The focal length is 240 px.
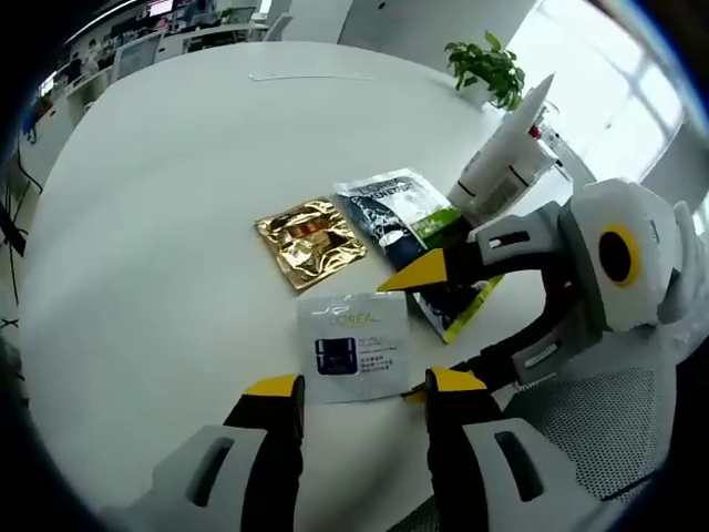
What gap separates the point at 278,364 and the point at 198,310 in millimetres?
61

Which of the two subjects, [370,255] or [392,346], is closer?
[392,346]

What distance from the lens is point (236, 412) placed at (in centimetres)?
6.3

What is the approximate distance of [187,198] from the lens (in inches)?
5.95

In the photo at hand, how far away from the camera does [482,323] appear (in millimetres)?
181

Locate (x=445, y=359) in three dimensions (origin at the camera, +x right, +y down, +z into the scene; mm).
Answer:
(63, 69, 155)

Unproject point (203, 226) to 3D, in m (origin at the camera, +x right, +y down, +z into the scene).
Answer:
(-0.117, -0.029, 0.145)

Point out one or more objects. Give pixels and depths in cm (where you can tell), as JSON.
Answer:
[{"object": "white tube", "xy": [505, 156], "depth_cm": 16.8}, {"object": "mesh chair", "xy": [598, 426]}, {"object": "round white table", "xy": [166, 200], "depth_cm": 14.4}, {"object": "potted plant", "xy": [487, 67]}]

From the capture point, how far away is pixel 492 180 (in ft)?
0.625

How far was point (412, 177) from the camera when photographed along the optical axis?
241 millimetres

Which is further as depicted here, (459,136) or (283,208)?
(459,136)

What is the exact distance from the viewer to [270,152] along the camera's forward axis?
202 millimetres

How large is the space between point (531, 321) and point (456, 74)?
3.236 feet

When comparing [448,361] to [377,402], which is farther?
[448,361]

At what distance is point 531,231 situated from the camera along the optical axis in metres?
0.112

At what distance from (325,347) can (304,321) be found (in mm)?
19

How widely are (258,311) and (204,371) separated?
0.172 ft

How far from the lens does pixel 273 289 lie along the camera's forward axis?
14.3 centimetres
